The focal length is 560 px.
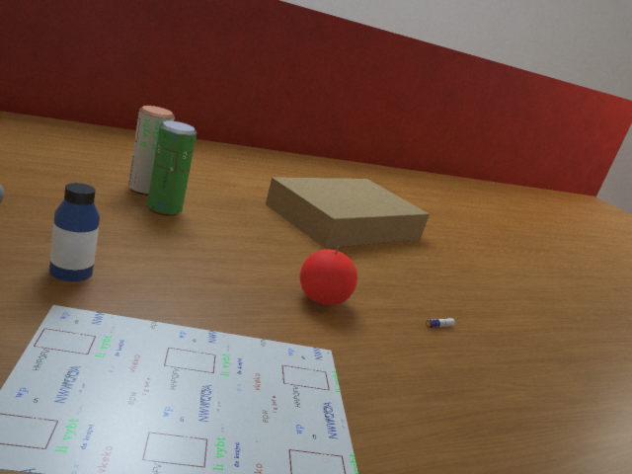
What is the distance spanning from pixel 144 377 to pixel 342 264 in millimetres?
281

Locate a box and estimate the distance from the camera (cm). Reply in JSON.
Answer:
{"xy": [345, 210], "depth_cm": 92.4}

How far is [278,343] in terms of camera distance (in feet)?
2.025

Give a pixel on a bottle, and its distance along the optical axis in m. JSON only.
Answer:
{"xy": [74, 234], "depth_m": 0.598}

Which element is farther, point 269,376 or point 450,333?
point 450,333

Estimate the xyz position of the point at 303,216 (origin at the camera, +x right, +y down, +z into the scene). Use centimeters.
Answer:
(-2.0, -3.4, 92.9)

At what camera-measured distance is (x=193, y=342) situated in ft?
1.895

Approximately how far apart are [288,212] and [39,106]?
572 millimetres

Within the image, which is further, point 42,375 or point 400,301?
point 400,301

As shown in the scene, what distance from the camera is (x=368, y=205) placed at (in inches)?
38.69

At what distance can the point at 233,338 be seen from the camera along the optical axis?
603 millimetres

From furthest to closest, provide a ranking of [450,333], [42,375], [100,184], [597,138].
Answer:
1. [597,138]
2. [100,184]
3. [450,333]
4. [42,375]

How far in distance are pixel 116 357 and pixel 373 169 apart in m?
1.036

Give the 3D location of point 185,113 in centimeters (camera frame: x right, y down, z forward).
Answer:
(-28.9, -27.4, 124.0)

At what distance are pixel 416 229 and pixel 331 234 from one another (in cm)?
21.6

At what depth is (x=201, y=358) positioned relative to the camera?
55.6 cm

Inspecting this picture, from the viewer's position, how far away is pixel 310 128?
138.4 centimetres

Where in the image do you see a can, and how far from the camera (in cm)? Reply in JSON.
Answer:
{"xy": [146, 146], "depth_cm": 86.3}

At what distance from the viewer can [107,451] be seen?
0.425 m

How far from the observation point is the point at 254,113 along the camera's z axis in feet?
4.284
